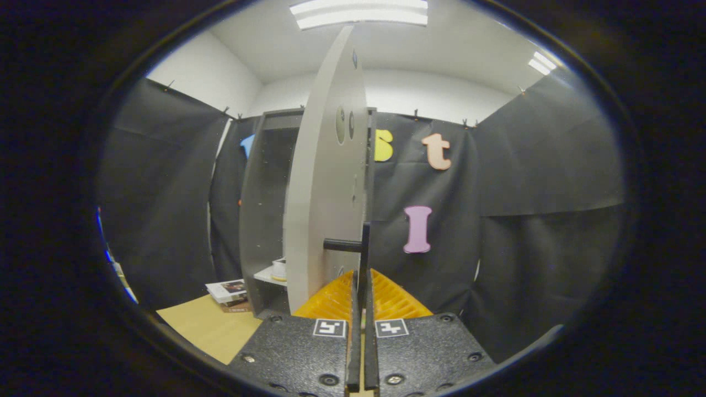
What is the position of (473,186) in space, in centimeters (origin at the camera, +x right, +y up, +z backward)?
(71.8, 10.5, -93.5)

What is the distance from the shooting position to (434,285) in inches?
35.97

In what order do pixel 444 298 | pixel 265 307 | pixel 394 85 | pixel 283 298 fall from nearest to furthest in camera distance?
pixel 265 307
pixel 283 298
pixel 444 298
pixel 394 85

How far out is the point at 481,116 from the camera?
1383 millimetres

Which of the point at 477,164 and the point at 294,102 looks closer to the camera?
the point at 477,164

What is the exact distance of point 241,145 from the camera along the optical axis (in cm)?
105.5

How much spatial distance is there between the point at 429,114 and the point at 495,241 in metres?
1.068

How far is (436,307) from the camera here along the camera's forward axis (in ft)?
2.887

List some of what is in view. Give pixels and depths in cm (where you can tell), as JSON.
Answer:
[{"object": "grey shoe cabinet", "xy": [265, 209], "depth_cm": 60.4}, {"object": "door handle", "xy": [365, 248]}, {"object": "light wooden bench", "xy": [209, 328]}, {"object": "light shelf", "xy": [267, 276], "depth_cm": 50.8}, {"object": "pale grey cabinet door", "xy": [325, 182]}]

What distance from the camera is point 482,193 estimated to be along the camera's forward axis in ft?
2.950

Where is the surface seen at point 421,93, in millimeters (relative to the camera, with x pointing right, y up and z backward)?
(699, 1362, -1507)

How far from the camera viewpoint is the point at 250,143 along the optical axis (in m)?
1.054

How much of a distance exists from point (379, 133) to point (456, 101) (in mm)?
1319

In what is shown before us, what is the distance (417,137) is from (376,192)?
0.496 m

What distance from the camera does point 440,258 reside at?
0.931 m

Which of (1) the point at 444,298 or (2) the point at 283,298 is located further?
(1) the point at 444,298

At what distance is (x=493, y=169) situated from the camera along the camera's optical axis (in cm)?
79.4

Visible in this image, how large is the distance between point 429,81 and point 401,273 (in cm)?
232.6
